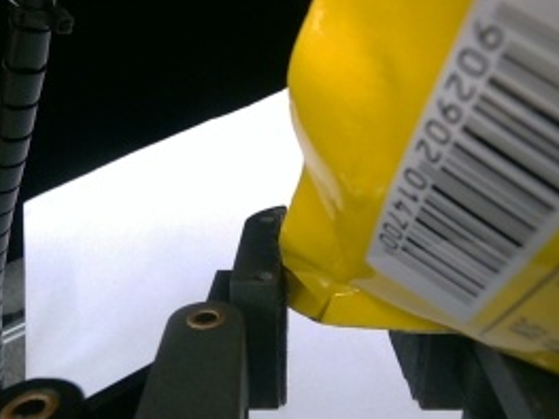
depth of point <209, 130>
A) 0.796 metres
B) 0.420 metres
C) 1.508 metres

B

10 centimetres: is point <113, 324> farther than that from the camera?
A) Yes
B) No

A

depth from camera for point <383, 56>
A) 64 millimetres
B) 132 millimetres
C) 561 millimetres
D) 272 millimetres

A

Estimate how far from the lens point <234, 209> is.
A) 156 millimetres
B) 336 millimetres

B

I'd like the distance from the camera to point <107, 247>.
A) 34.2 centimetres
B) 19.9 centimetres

A

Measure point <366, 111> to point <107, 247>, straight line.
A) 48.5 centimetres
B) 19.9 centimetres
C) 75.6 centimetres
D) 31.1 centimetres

D

